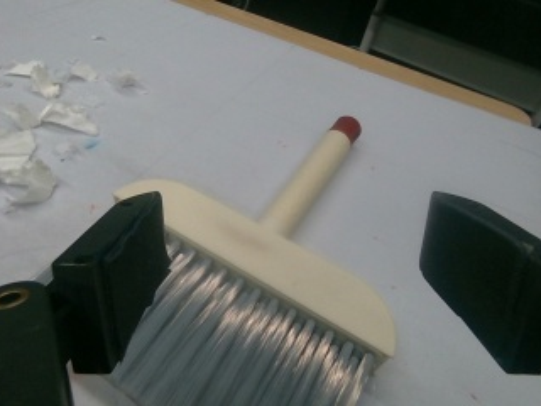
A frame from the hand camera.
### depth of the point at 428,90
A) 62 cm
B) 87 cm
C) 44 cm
C

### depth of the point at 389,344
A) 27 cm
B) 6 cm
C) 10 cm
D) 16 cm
D

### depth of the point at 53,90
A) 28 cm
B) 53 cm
A

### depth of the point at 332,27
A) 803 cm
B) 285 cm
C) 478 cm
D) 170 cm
D

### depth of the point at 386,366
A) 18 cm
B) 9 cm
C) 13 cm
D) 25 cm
A

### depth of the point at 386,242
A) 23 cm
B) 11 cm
A

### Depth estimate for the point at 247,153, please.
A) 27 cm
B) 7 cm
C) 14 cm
A

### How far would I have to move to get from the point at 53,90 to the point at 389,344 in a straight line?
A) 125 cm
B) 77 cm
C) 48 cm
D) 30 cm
D

